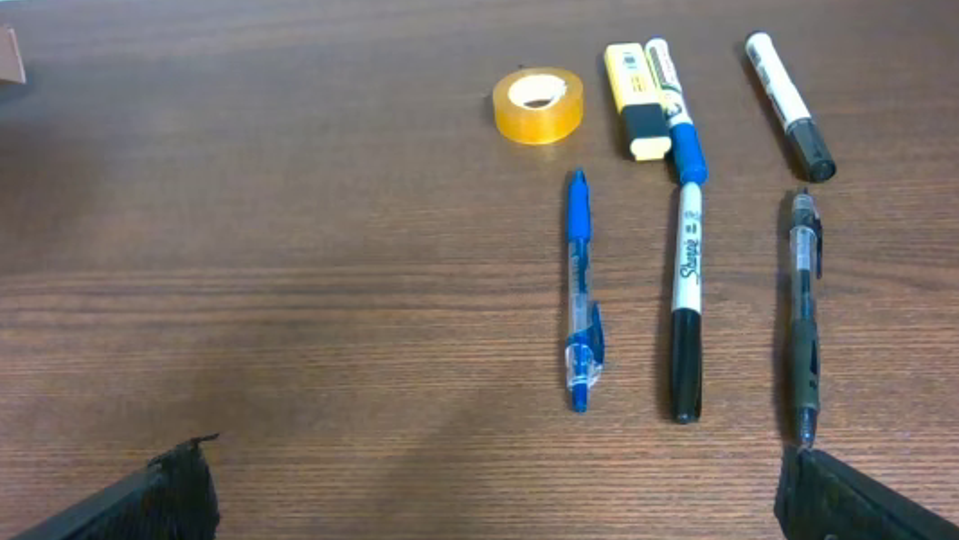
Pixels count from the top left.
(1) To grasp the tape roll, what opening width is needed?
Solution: 2.1 in.
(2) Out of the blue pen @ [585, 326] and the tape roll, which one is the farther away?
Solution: The tape roll.
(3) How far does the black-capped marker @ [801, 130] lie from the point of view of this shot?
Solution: 12.5 in.
